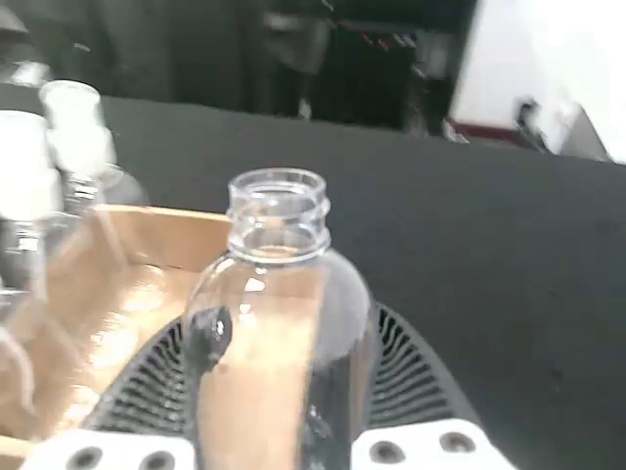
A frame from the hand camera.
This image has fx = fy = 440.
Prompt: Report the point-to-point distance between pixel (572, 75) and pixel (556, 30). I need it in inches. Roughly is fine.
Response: 9 in.

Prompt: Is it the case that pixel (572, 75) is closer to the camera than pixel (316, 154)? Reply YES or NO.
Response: NO.

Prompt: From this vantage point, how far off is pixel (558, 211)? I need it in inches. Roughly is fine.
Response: 13 in.

